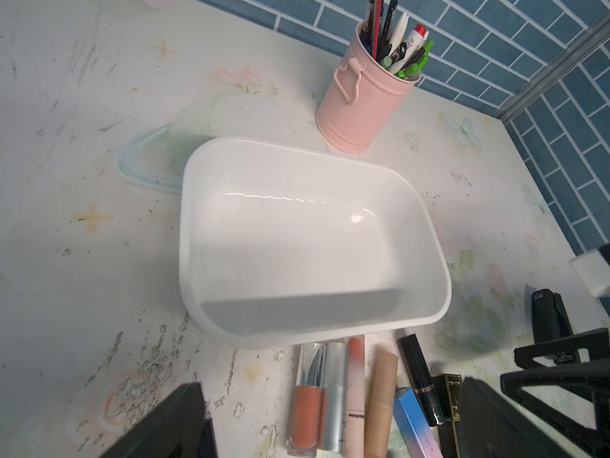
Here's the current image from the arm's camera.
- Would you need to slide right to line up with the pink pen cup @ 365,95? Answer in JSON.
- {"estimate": true}
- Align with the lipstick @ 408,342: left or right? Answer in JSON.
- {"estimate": "right"}
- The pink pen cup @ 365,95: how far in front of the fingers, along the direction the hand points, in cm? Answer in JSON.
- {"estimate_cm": 29.3}
